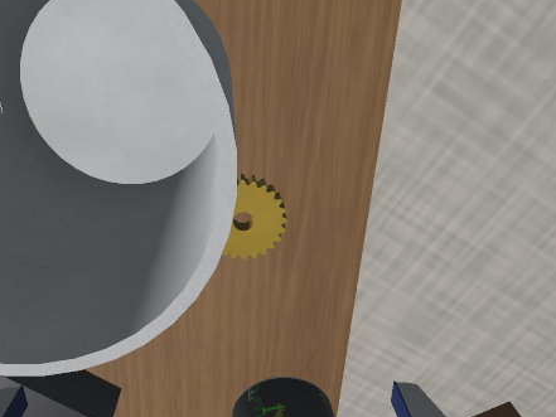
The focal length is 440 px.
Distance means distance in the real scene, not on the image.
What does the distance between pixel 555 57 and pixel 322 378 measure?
0.178 m

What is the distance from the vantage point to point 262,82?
6.78 inches

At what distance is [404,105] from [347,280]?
8.3 centimetres

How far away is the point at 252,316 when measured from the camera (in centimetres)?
21.5

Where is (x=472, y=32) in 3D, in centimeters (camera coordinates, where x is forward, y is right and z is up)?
(17.7, 7.4, 6.8)

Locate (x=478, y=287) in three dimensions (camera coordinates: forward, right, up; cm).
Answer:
(22.4, 9.6, -3.8)

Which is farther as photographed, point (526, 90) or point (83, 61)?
point (526, 90)

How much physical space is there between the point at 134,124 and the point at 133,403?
5.97 inches

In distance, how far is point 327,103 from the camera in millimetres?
178

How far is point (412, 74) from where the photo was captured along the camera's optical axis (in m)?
0.181

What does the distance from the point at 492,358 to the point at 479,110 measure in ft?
0.435

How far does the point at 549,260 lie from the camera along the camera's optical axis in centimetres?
22.2

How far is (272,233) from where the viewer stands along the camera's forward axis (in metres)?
0.189

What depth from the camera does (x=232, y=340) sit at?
0.219 metres

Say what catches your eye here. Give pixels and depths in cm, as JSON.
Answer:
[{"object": "mug", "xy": [23, 164], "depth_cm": 14.5}, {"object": "gear", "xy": [261, 219], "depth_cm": 18.6}]

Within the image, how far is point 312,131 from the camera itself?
182mm
